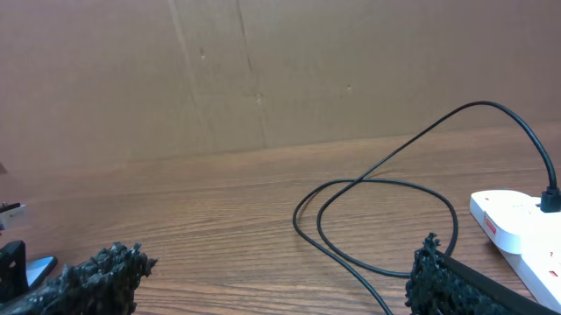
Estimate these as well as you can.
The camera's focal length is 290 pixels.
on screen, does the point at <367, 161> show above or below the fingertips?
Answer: above
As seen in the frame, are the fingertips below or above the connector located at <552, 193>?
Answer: below
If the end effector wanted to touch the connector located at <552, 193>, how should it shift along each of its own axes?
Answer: right: 9.5 in, then down: 2.4 in, then forward: 5.6 in
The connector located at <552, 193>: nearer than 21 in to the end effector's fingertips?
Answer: yes
